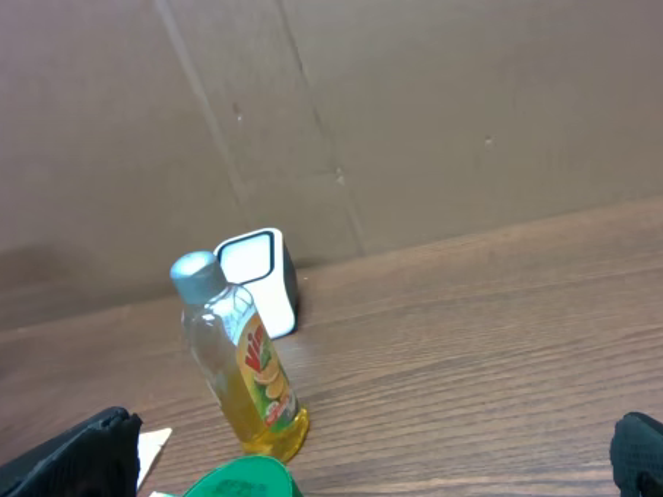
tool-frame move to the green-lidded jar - 6.8 cm to the left / 12.6 cm down / 8.7 cm forward.
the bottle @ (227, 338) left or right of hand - Left.
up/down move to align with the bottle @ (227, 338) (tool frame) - 10.6 cm down.
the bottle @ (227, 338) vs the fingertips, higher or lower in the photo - Higher.
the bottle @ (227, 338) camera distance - 31.4 cm.
